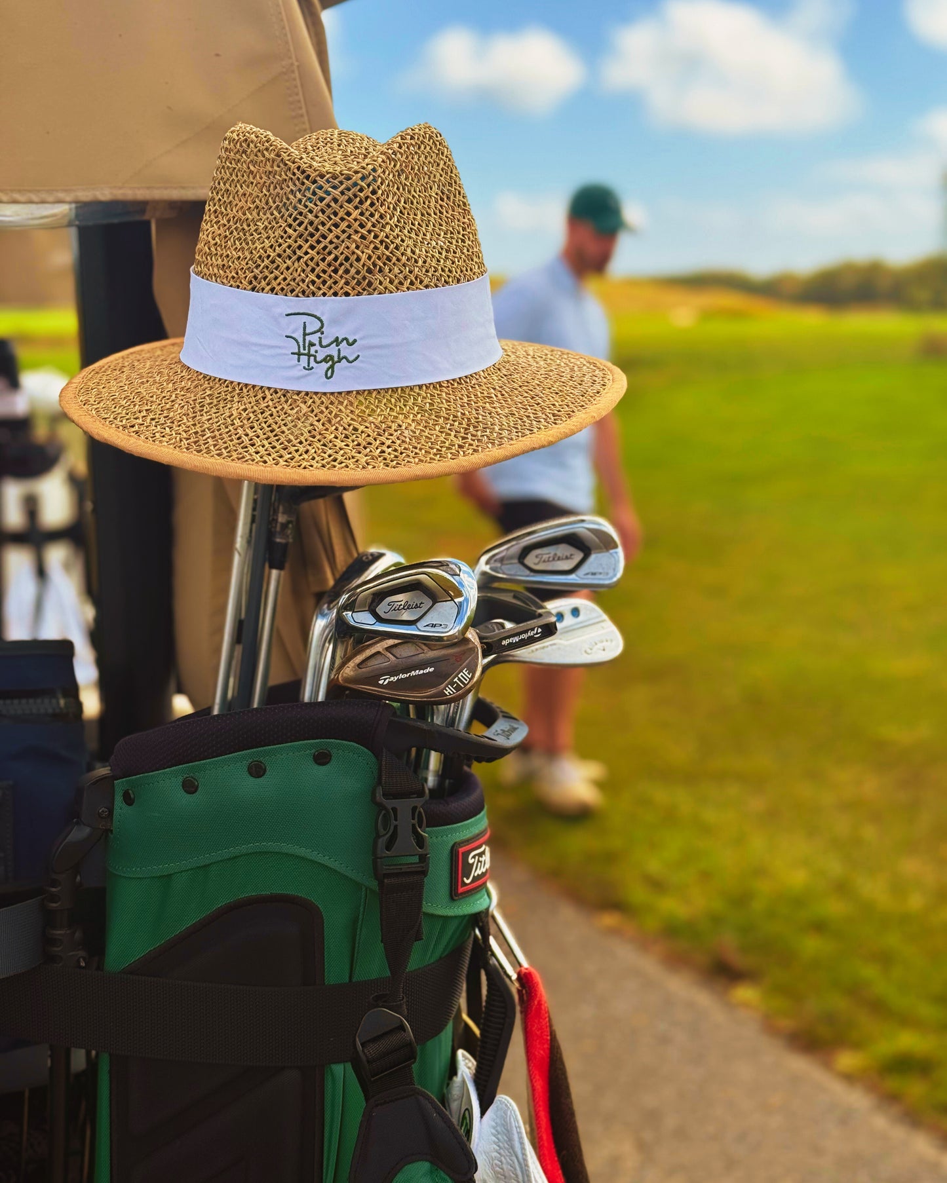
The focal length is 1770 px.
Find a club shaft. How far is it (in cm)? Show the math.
Position in the image: (234, 597)
Opposite edges: (218, 713), (249, 481)
Size in the image = √((249 - 218)² + (713 - 481)²) = 234 px
Physical size ≈ 15.5 cm
Depth = focal length · physical size / size in the image = 1770 · 15.5 / 234 = 117.2 cm
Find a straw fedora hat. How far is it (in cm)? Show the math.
Position in the image: (340, 331)
Opposite edges: (65, 388), (610, 365)
Size in the image = √((610 - 65)² + (388 - 365)²) = 545 px
Physical size ≈ 32.4 cm
Depth = focal length · physical size / size in the image = 1770 · 32.4 / 545 = 105.2 cm
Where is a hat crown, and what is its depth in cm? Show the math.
Position in the image: (336, 215)
Opposite edges: (206, 213), (471, 218)
Size in the image = √((471 - 206)² + (218 - 213)²) = 265 px
Physical size ≈ 15.8 cm
Depth = focal length · physical size / size in the image = 1770 · 15.8 / 265 = 105.5 cm
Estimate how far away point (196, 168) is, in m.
1.140
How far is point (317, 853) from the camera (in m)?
1.007
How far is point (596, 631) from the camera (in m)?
1.154
